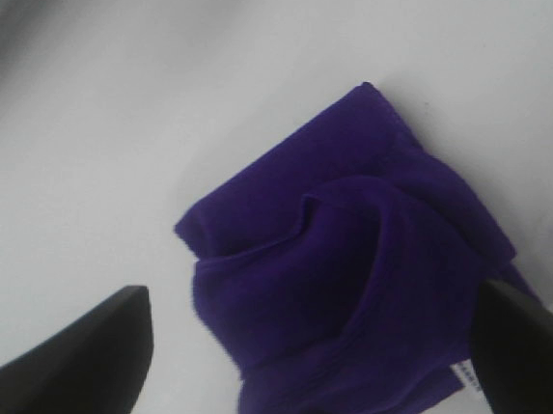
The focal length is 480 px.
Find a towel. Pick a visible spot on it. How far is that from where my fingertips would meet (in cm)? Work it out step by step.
Where the fingertips would meet: at (309, 318), depth: about 12.0 cm
Towel: at (347, 297), depth: about 19.9 cm
Ahead = object depth - fingertip depth = 19.9 - 12.0 = 7.9 cm
Right of the fingertips: about 1.6 cm
Down from the fingertips: about 1.2 cm
Distance = sqrt(ahead^2 + right^2 + down^2) = sqrt(7.9^2 + 1.6^2 + 1.2^2) = 8.1 cm
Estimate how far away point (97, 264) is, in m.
0.26
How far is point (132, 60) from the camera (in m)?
0.26
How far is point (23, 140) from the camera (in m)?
0.27
